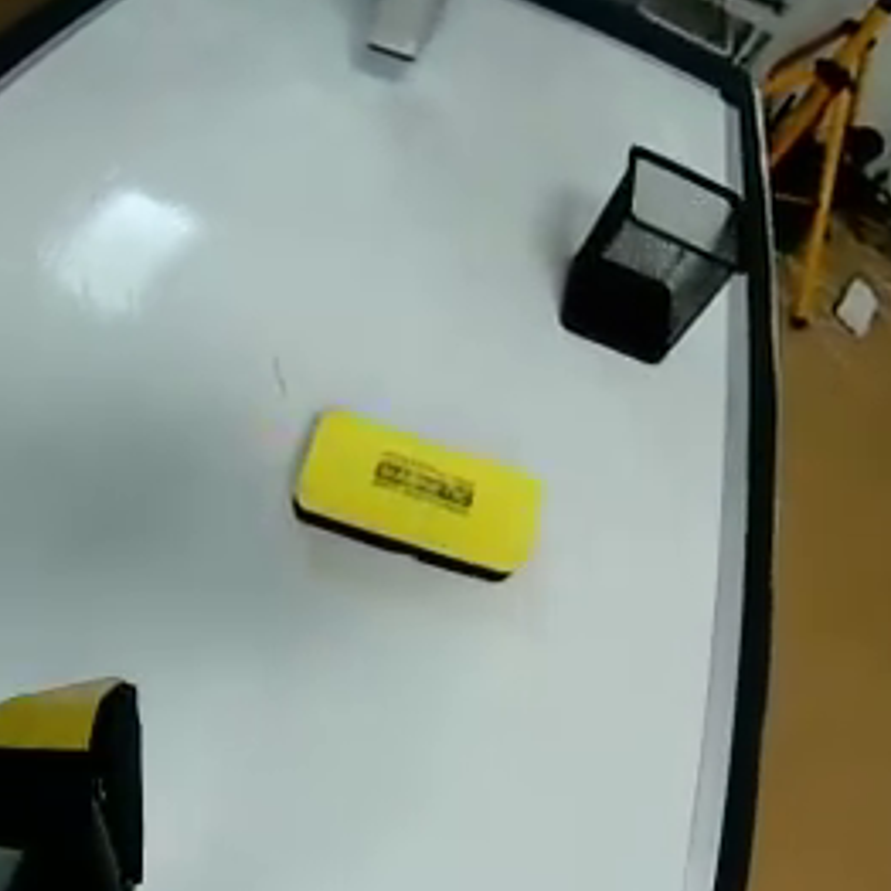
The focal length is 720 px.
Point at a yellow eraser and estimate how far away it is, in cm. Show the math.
Location: (379, 488)
Opposite edges: (307, 461), (536, 537)
Apparent size = √((536 - 307)² + (537 - 461)²) = 241 px
Physical size ≈ 11.0 cm
Depth = focal length × physical size / apparent size = 720 × 11.0 / 241 = 32.9 cm
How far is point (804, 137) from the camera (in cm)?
184.6
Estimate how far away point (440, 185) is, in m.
0.472
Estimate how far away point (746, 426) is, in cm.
45.3
